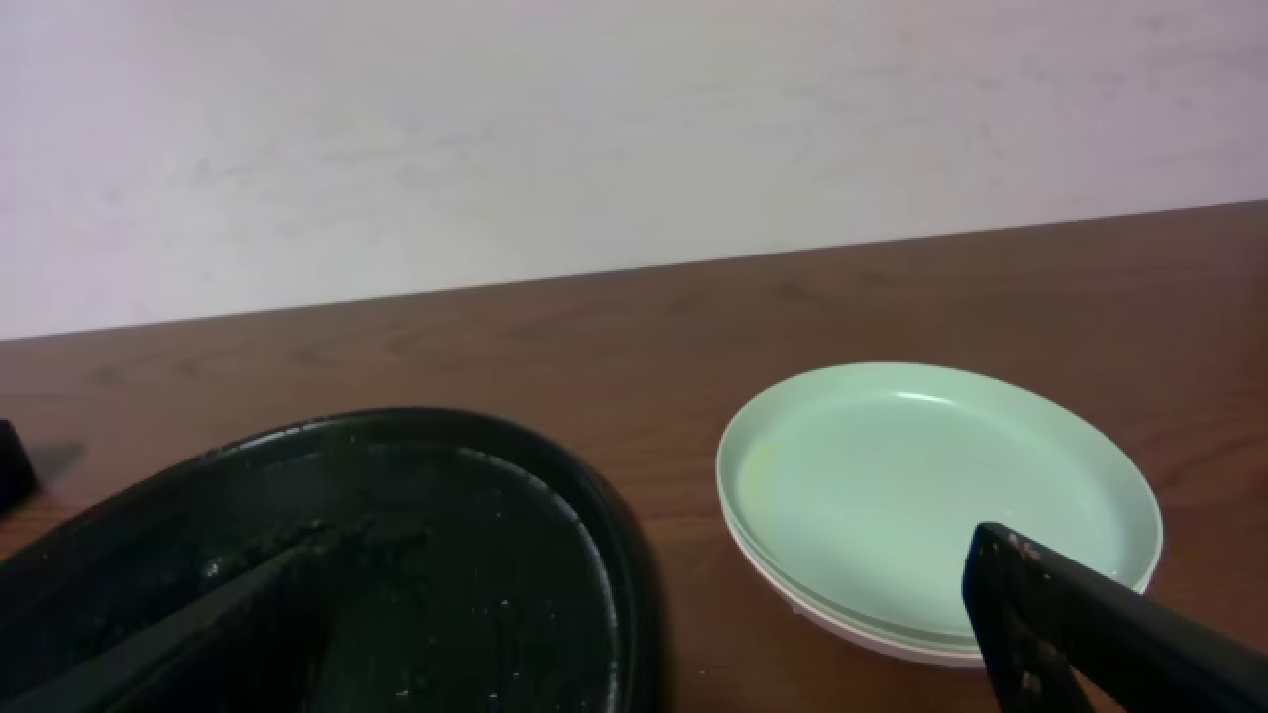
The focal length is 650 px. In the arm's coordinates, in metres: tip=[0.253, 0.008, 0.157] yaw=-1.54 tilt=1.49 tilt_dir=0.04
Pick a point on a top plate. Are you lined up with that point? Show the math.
Top plate: at (932, 486)
Going straight down, the gripper lands: below the image
Offset right in the image ≈ 0.132 m
Offset up in the image ≈ 0.185 m
Image right, in the arm's axes = (cos(yaw), sin(yaw)) = (cos(-1.54), sin(-1.54)) = (0.031, -1.000)
Image up, in the arm's axes = (-sin(yaw), cos(yaw)) = (1.000, 0.031)
Move = offset right × image right + offset up × image up = 0.132 × (0.031, -1.000) + 0.185 × (1.000, 0.031) = (0.189, -0.126) m
New position = tip + move = (0.253, 0.008) + (0.189, -0.126) = (0.442, -0.118) m
Length of the move = √(0.189² + (-0.126)²) = 0.227 m
Lined up (within 0.02 m)? 0.227 ≥ 0.02, so no
